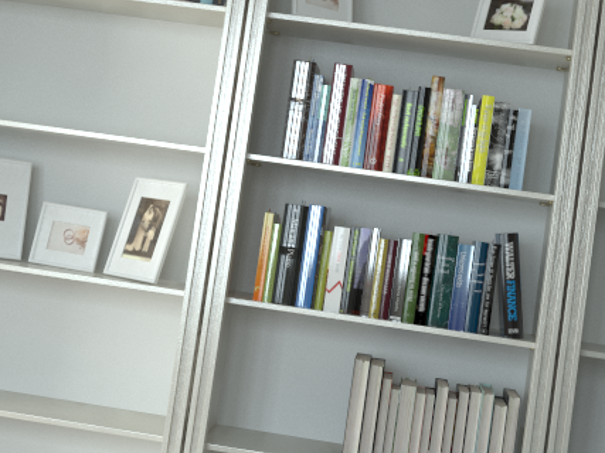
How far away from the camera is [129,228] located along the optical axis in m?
3.73

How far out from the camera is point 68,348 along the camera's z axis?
154 inches

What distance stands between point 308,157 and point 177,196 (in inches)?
16.2

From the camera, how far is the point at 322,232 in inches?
140

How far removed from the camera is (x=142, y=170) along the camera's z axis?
12.8 ft

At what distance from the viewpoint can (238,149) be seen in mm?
3505

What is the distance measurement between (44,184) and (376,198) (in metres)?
1.04

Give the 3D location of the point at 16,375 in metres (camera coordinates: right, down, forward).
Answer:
(-0.89, 0.46, 3.93)

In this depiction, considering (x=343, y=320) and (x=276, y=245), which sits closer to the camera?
(x=276, y=245)

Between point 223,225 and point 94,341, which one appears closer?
point 223,225

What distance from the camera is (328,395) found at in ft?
12.7

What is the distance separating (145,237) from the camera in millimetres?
3698

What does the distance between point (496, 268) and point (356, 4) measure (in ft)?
3.11

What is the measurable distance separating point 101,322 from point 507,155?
1.35m

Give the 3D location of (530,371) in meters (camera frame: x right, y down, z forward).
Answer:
(0.66, 0.42, 3.71)

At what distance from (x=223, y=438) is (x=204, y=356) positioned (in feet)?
0.98

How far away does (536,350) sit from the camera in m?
3.43

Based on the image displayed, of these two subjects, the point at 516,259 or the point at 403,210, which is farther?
the point at 403,210

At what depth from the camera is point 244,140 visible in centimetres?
349

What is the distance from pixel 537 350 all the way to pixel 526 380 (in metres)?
0.39

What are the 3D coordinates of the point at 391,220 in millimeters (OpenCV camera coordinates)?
(272, -21, 3842)
